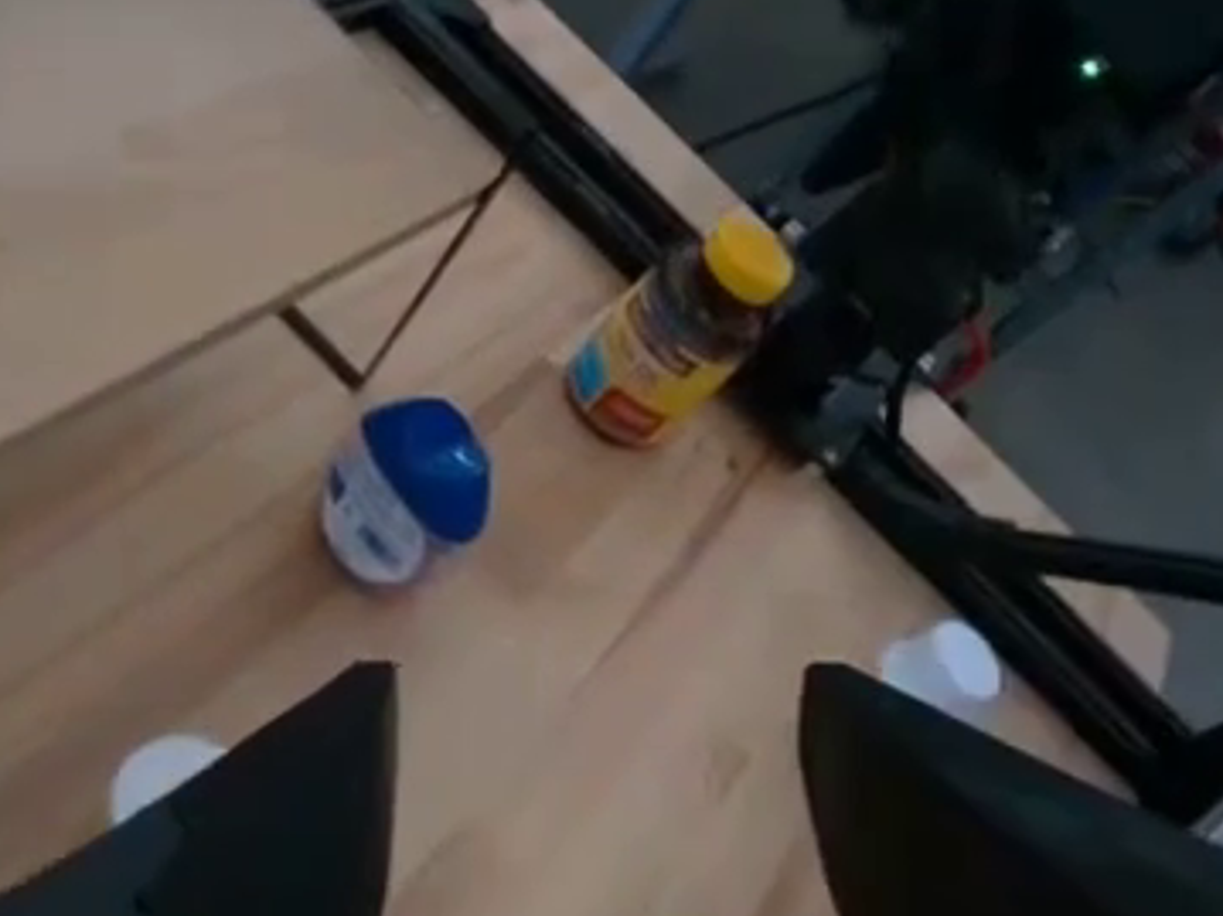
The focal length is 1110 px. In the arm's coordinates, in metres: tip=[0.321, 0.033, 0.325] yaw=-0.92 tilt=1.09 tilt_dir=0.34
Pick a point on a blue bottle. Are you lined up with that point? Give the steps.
Blue bottle: pixel (407, 502)
Going straight down, the gripper lands: below the picture
Gap right in the picture: about 0.081 m
Gap up in the picture: about 0.232 m
Picture right, in the arm's axes = (cos(yaw), sin(yaw)) = (cos(-0.92), sin(-0.92)) = (0.606, -0.796)
Picture up, in the arm's axes = (-sin(yaw), cos(yaw)) = (0.796, 0.606)
Move = gap right * picture right + gap up * picture up = 0.081 * (0.606, -0.796) + 0.232 * (0.796, 0.606) = (0.234, 0.076) m
New position = tip + move = (0.321, 0.033) + (0.234, 0.076) = (0.555, 0.109) m
Distance to move = sqrt(0.234^2 + 0.076^2) = 0.246 m
Lined up (within 0.02 m)? 0.246 >= 0.02, so no
